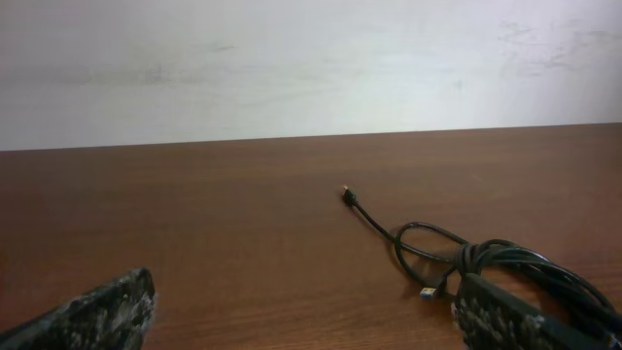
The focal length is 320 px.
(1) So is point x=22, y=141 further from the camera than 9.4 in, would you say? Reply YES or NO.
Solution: YES
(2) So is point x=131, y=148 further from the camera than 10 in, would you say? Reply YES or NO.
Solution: YES
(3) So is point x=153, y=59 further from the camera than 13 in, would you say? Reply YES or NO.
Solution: YES
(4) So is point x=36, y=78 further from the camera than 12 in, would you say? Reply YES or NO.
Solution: YES
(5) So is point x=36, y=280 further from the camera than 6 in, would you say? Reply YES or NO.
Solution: YES
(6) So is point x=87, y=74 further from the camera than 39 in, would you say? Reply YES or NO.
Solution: NO
